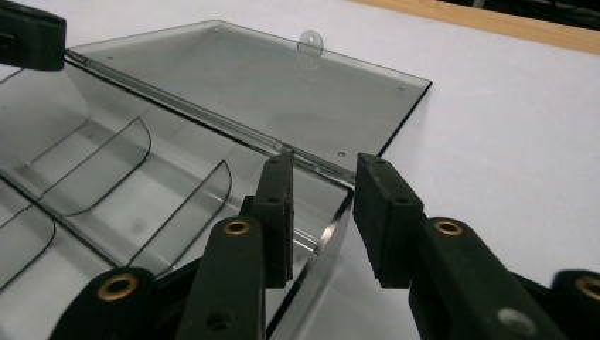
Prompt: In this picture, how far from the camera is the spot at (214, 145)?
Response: 133 mm

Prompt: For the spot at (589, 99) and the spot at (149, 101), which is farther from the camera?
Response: the spot at (589, 99)

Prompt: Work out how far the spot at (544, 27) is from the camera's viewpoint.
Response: 262 mm

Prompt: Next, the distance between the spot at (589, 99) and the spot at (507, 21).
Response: 124 mm

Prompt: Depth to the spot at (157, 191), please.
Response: 160 mm

